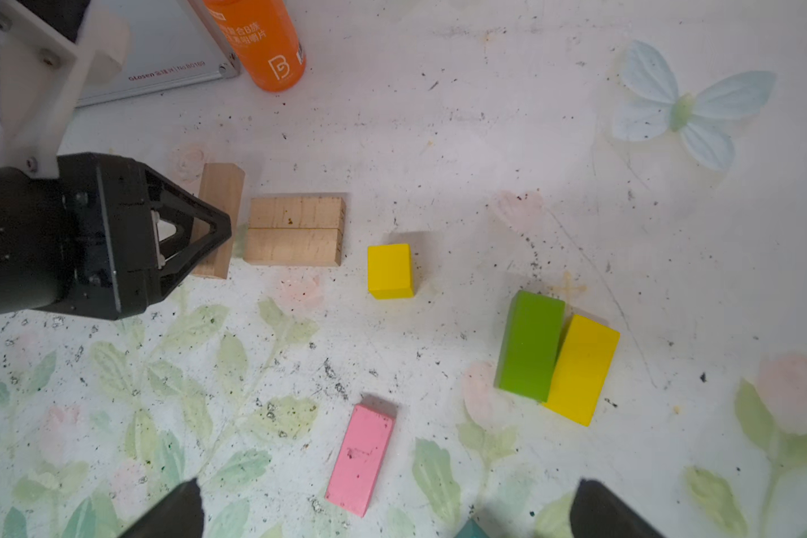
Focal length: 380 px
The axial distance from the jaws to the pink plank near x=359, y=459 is 11.5cm.
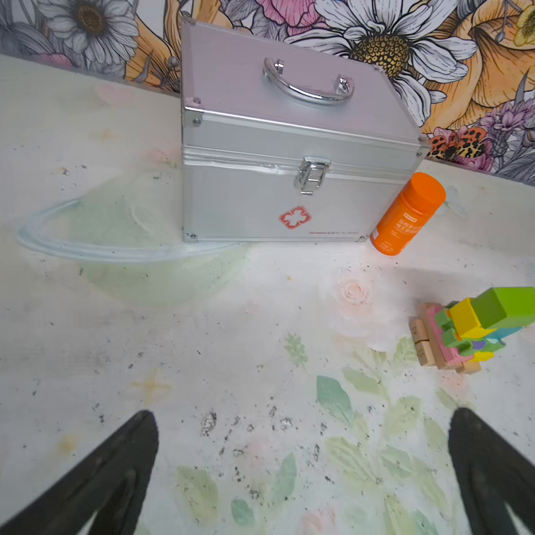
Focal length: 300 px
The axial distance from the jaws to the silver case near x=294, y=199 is 26.9cm.
